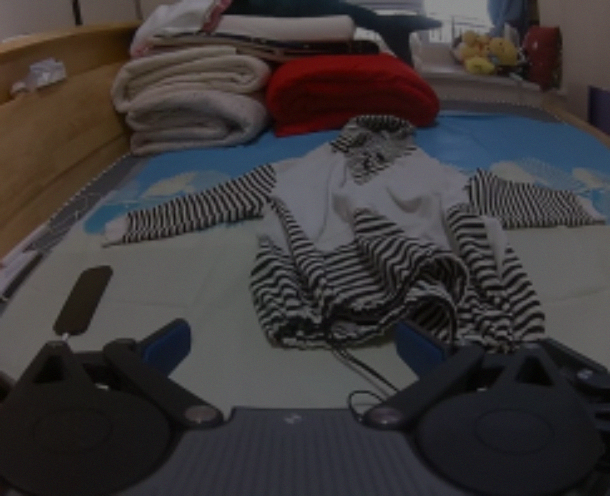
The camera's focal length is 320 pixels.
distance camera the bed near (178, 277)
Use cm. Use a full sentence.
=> Seen from the camera, the bed near (178, 277) lies at a depth of 48.1 cm.
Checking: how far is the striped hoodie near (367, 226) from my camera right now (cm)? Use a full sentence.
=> The camera sees the striped hoodie near (367, 226) at a depth of 46.3 cm.
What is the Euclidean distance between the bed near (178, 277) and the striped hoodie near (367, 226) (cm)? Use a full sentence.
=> The bed near (178, 277) and the striped hoodie near (367, 226) are 31.1 cm apart.
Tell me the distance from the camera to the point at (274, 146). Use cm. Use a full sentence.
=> The estimated depth of the point at (274, 146) from the camera is 94.8 cm.
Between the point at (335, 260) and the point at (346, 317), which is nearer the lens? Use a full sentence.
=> Comparing the point at (346, 317) and the point at (335, 260), the smaller distance from the camera belongs to the point at (346, 317).
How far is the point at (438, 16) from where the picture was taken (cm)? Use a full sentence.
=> From where the picture was taken, the point at (438, 16) is about 172.7 cm away.
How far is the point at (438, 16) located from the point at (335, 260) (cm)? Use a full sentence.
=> Measured in 3D, the distance from the point at (438, 16) to the point at (335, 260) is 237.3 cm.
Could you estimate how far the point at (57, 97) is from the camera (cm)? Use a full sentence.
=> The camera sees the point at (57, 97) at a depth of 71.3 cm.
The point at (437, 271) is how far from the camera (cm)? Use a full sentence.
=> From the lens, the point at (437, 271) is about 35.6 cm away.
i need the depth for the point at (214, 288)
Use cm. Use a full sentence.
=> The estimated depth of the point at (214, 288) from the camera is 45.3 cm.
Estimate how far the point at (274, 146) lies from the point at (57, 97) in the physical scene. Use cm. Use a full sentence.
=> The point at (57, 97) and the point at (274, 146) are 79.0 cm apart.
